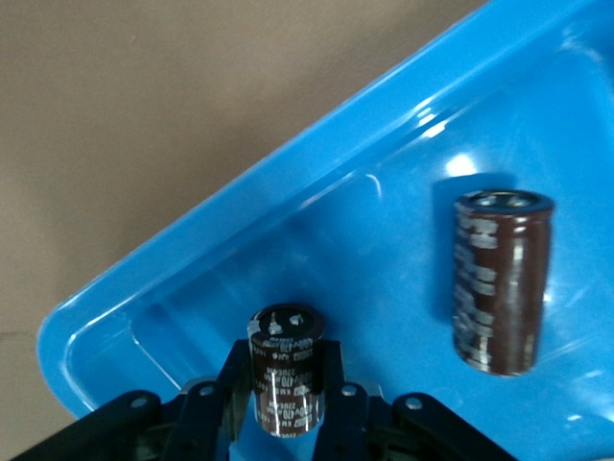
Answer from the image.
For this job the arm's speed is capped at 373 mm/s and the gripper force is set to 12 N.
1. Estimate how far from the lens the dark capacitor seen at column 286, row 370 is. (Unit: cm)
About 14 cm
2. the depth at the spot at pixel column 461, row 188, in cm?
About 14 cm
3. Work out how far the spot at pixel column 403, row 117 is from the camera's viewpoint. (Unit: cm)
About 10 cm
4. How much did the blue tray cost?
The photo can't show what the tray cost.
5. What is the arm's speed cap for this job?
373 mm/s
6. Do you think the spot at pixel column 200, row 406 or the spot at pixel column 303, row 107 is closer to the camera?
The spot at pixel column 200, row 406
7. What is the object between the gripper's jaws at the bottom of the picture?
A dark brown capacitor
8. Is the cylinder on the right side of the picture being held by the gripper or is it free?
It is free of the gripper.
